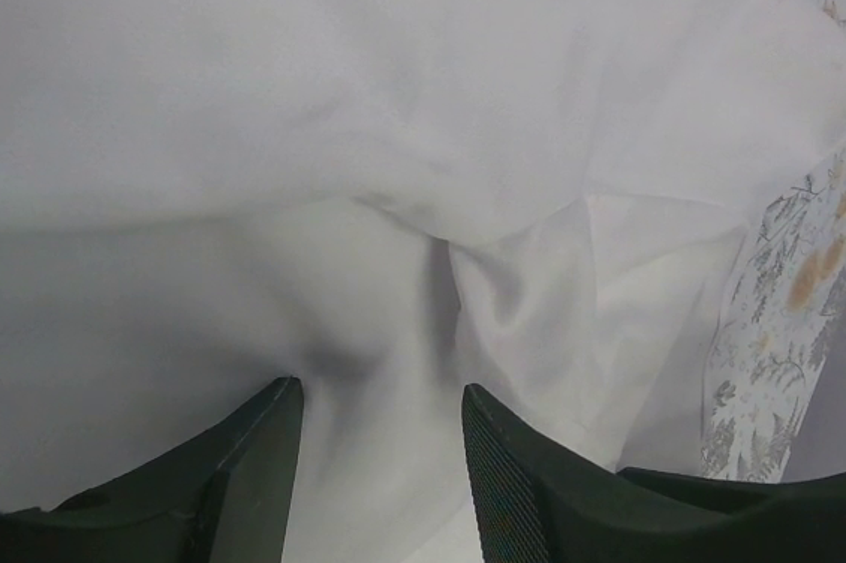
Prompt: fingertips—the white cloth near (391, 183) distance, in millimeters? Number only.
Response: 53

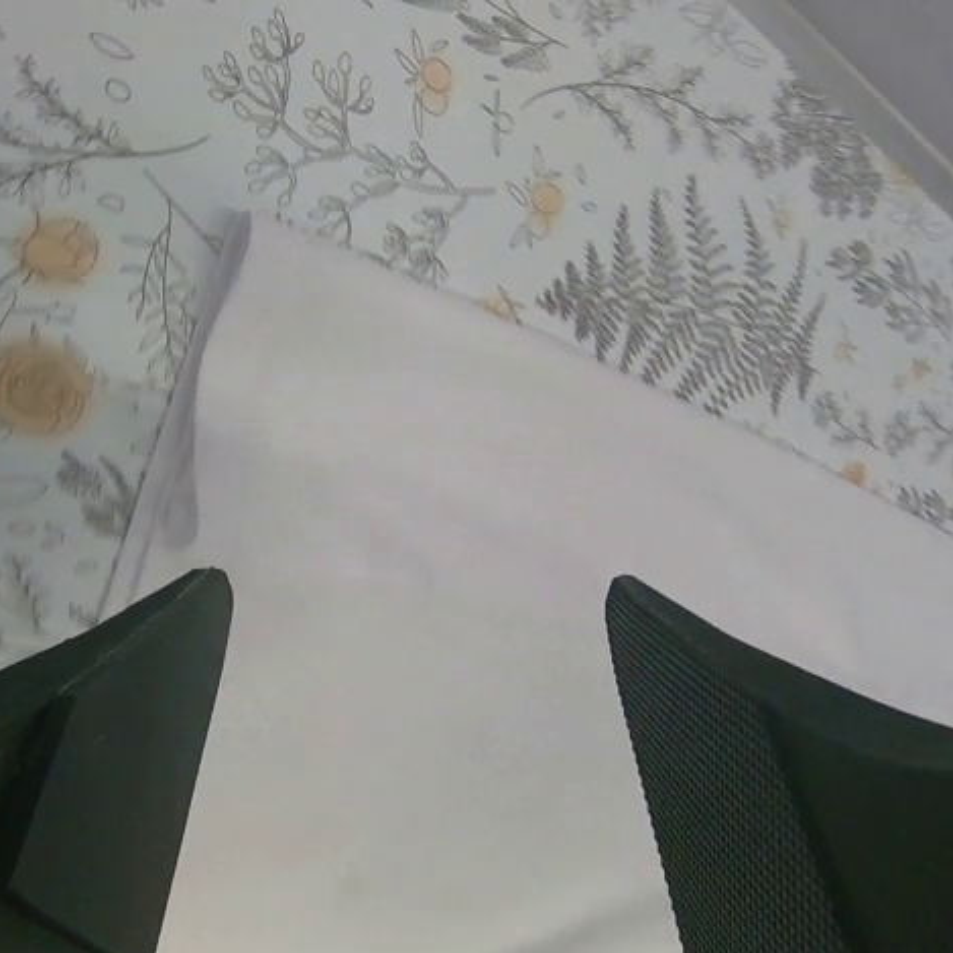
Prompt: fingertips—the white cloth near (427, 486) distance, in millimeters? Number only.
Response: 139

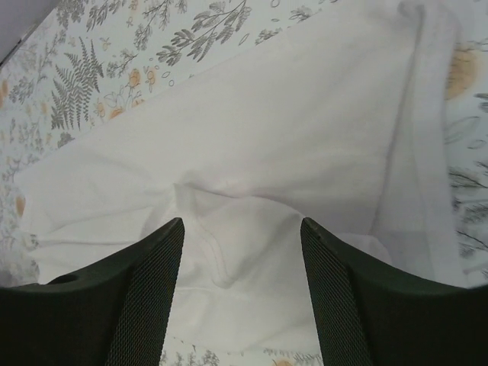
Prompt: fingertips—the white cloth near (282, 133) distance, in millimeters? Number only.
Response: 91

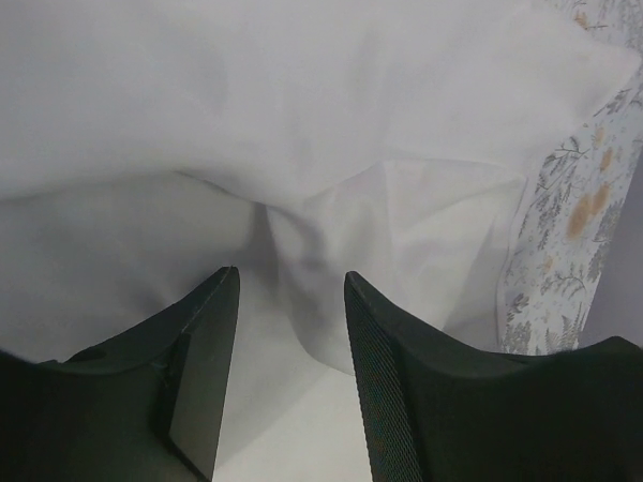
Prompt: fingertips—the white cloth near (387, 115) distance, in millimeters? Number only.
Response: 85

